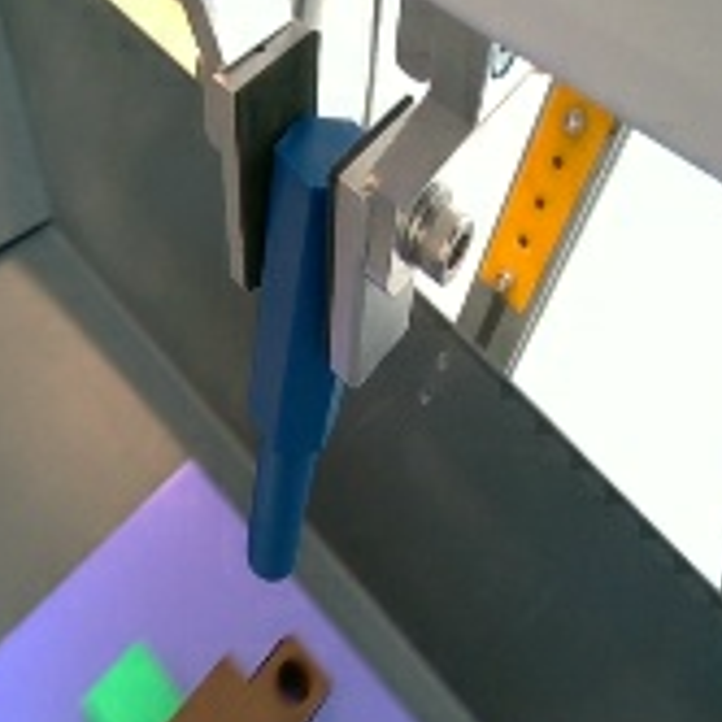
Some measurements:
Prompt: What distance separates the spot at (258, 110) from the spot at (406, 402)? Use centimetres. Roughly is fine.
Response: 28 cm.

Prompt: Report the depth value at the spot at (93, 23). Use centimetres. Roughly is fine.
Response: 47 cm.

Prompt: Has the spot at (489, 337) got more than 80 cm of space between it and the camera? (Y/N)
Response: N.

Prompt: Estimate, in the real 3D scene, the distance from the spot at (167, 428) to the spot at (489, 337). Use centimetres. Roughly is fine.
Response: 22 cm.

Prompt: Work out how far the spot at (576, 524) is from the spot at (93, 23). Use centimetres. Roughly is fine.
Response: 40 cm.

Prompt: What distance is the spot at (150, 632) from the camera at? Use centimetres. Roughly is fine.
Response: 34 cm.

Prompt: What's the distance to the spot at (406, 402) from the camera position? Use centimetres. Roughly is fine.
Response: 41 cm.

